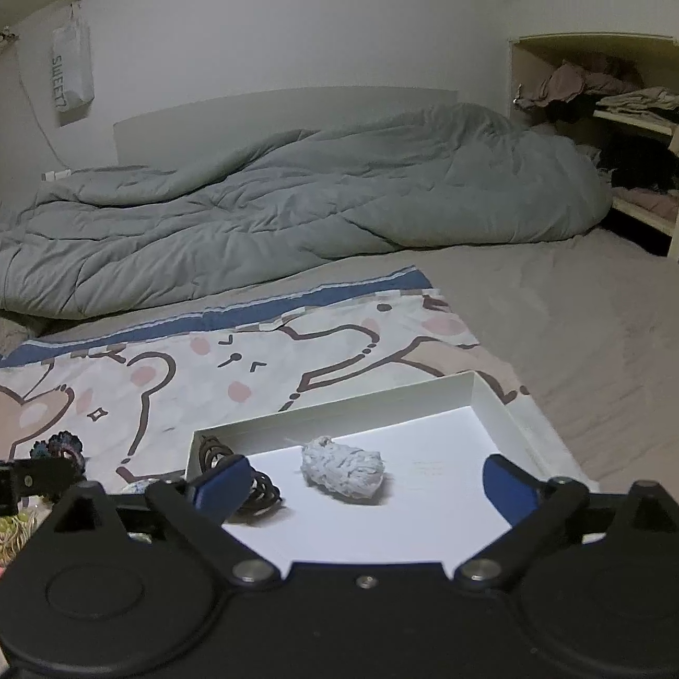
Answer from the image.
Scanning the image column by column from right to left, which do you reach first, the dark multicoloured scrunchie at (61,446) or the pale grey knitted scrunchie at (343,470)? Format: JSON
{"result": "the pale grey knitted scrunchie"}
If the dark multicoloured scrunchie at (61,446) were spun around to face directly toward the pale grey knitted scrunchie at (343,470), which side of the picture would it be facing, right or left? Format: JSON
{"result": "right"}
